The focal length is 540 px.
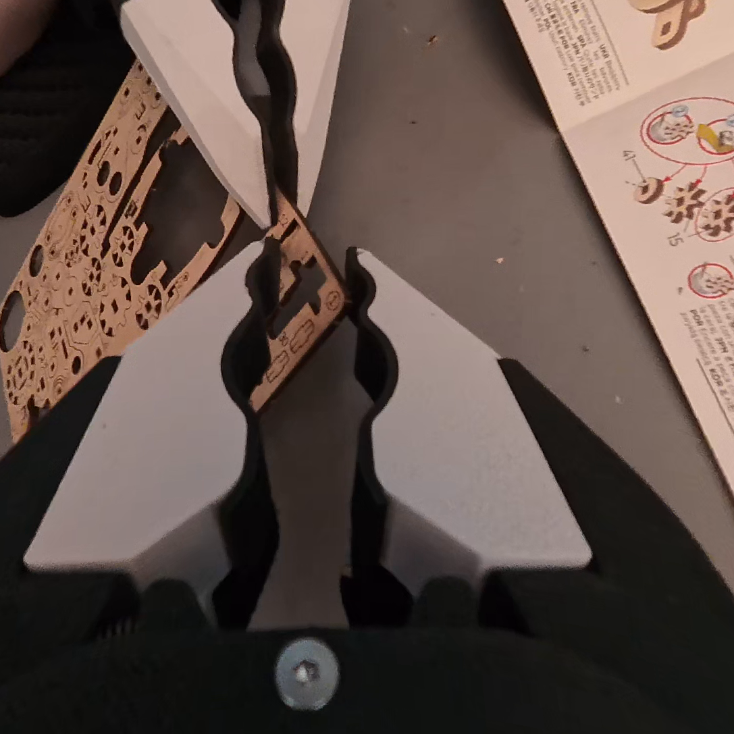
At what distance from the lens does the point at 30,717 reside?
4.9cm

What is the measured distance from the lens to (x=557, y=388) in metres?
0.148

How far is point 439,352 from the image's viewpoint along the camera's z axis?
9.8 centimetres

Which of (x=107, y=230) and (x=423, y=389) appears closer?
(x=423, y=389)

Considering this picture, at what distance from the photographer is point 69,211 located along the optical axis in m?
0.210

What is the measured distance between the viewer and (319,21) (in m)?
0.136

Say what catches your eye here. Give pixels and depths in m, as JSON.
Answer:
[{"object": "sheet", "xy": [88, 278], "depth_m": 0.197}]

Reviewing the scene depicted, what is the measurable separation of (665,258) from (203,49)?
0.415ft

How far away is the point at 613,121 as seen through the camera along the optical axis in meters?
0.152

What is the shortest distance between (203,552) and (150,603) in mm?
11

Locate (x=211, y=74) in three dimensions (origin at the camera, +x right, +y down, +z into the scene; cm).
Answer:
(-3.9, -7.3, 12.5)

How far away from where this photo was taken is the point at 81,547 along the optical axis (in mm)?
66

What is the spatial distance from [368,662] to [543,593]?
2.2 cm

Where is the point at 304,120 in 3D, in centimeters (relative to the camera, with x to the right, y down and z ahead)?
(-1.8, -6.7, 13.9)

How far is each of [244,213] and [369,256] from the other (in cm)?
5.8

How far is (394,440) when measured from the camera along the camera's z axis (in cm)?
8.2
